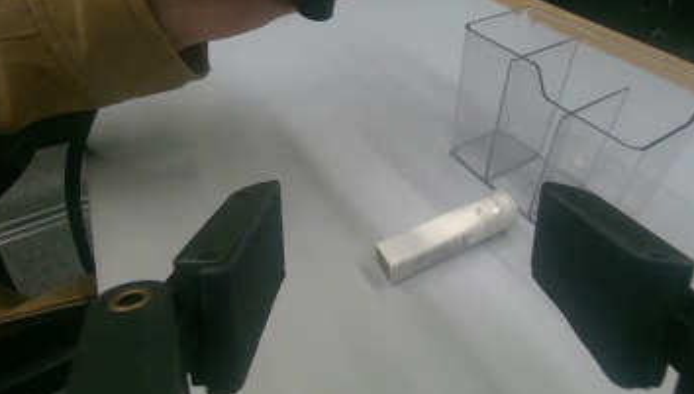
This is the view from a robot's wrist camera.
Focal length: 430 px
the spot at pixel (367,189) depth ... 306 millimeters
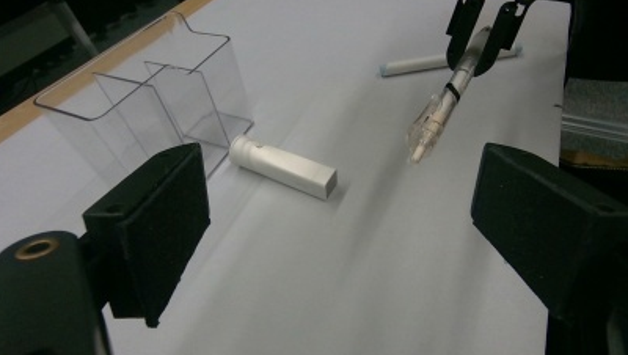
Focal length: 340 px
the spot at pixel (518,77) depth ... 329 millimeters
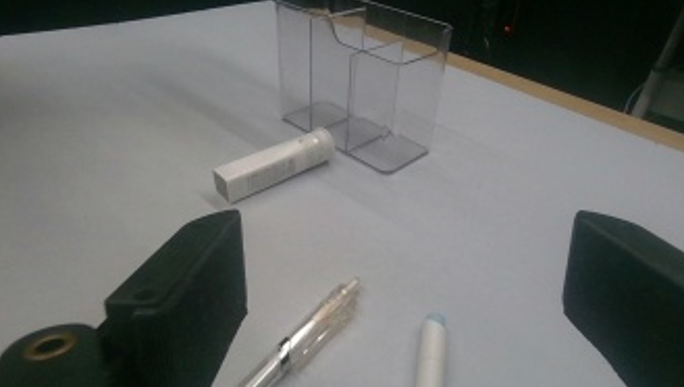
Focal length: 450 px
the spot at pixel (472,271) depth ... 262 millimeters
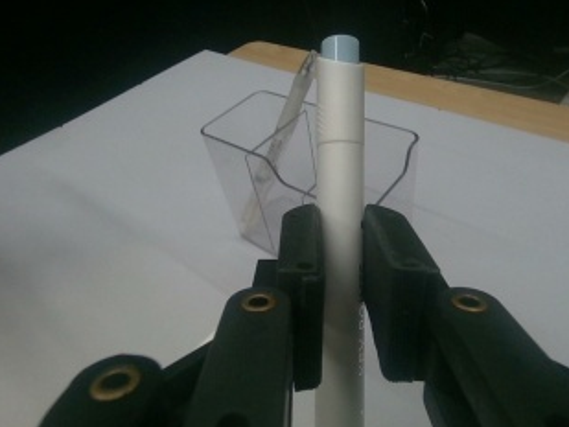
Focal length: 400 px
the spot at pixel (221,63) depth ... 598 millimeters
